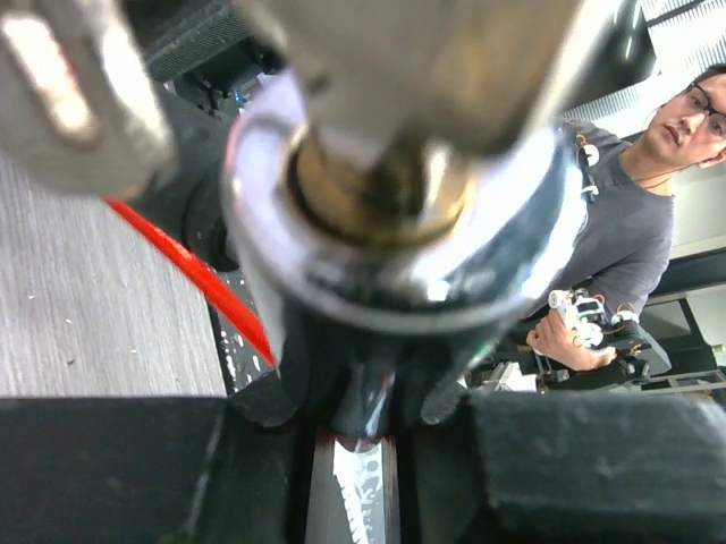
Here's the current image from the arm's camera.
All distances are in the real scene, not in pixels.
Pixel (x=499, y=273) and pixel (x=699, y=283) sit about 453.5 cm from each other.
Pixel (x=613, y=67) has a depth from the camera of 345.2 cm.
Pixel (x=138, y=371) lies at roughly 28.9 cm from the camera.
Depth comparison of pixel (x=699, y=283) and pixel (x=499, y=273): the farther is pixel (x=699, y=283).
